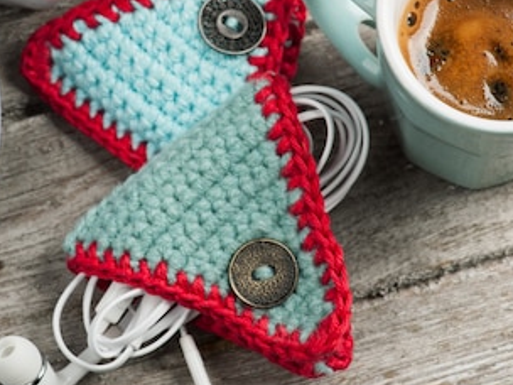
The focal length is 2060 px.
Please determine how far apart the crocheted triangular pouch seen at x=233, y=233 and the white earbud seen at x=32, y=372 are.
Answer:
6.5 cm
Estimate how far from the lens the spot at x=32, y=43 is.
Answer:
57.6 cm
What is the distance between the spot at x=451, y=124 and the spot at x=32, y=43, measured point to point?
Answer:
12.8 cm
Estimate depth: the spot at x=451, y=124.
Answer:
50.8 cm
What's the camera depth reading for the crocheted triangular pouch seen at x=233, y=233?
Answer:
54.9 cm
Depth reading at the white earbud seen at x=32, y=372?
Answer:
54.3 cm
